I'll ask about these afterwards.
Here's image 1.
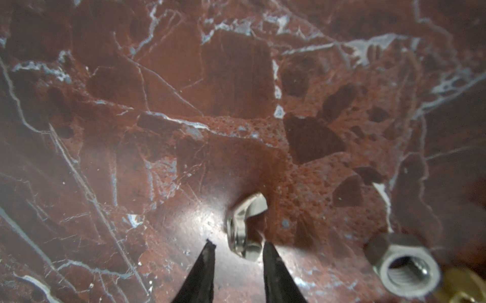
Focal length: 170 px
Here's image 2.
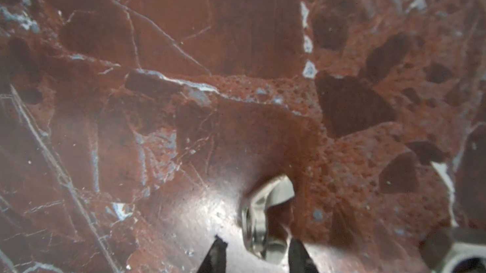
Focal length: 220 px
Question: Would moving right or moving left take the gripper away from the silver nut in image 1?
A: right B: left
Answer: B

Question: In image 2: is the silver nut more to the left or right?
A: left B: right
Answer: B

